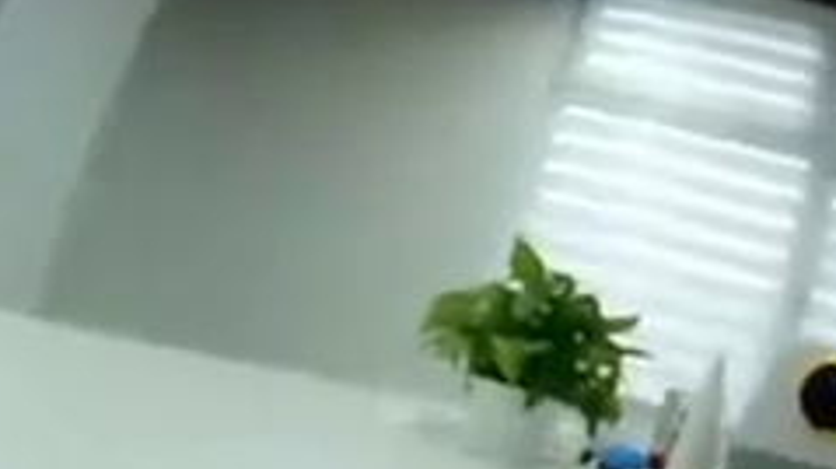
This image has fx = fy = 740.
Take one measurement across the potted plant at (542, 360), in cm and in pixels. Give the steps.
Real span ≈ 30.9 cm
Edges: (488, 285), (595, 432)
Span in the image = √((595 − 488)² + (432 − 285)²) = 182 px
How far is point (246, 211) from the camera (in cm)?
295.8
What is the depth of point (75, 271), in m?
3.094
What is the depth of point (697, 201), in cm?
264.3
